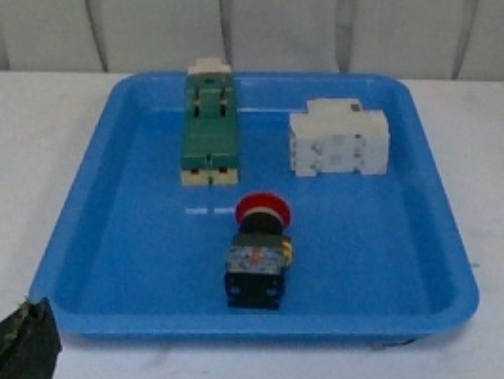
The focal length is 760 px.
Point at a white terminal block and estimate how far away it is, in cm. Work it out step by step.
Position in the image: (340, 135)
Opposite edges: (290, 137), (389, 137)
Size in the image = 389 - 290 = 99 px
Physical size ≈ 7.8 cm
Depth = focal length × physical size / size in the image = 760 × 7.8 / 99 = 59.9 cm
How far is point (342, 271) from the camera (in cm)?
50.8
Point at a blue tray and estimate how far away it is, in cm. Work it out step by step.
Position in the image: (133, 262)
Opposite edges: (64, 203), (447, 209)
Size in the image = √((447 - 64)² + (209 - 203)²) = 383 px
Physical size ≈ 25.9 cm
Depth = focal length × physical size / size in the image = 760 × 25.9 / 383 = 51.4 cm
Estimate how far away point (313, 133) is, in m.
0.601
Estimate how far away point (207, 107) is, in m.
0.641
